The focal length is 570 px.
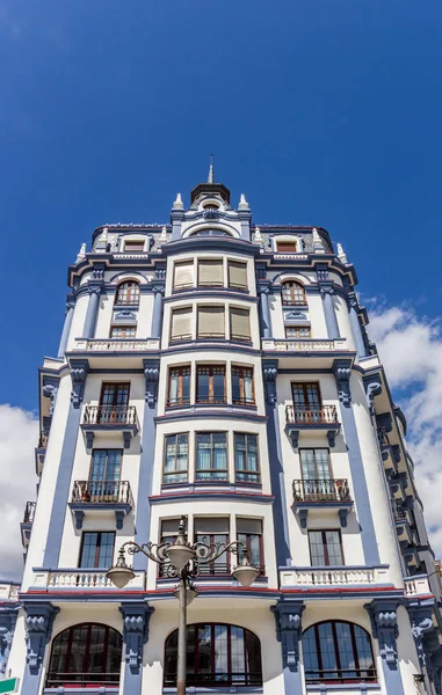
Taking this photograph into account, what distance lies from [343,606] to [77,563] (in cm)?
1186

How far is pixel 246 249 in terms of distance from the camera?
36281 millimetres

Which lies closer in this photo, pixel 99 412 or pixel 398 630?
pixel 398 630

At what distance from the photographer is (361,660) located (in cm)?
2384

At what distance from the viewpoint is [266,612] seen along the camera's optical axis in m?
24.3

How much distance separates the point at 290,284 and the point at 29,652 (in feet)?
81.2

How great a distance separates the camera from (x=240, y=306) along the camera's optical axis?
110 ft

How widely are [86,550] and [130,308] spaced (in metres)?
15.0

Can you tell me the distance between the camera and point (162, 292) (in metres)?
35.8

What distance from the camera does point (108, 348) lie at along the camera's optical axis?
32.2 m

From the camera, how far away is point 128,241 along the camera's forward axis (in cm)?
3978

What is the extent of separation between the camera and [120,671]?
23203 mm

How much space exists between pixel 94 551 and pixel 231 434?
827cm

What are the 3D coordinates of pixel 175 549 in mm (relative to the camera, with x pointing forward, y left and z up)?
(12641, 999, -4469)

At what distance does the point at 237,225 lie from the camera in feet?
128

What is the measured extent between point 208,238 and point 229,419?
42.6ft

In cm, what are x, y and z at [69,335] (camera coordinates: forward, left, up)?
(3503, 930, 75)

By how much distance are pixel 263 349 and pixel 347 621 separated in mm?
14198

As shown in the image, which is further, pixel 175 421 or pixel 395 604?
pixel 175 421

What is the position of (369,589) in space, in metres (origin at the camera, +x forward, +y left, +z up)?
(24.08, -6.24, -10.17)

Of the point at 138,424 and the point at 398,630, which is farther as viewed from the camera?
the point at 138,424
